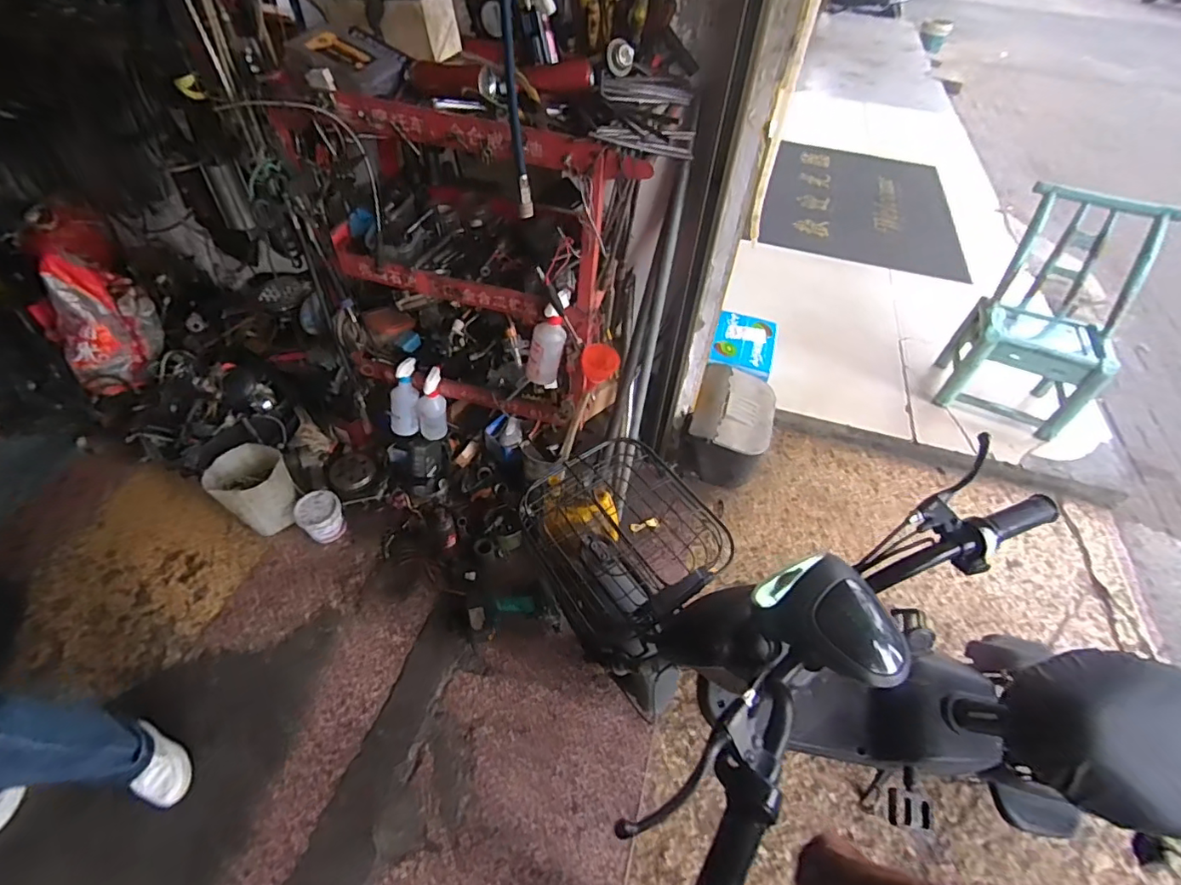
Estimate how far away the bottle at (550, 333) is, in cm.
118.2
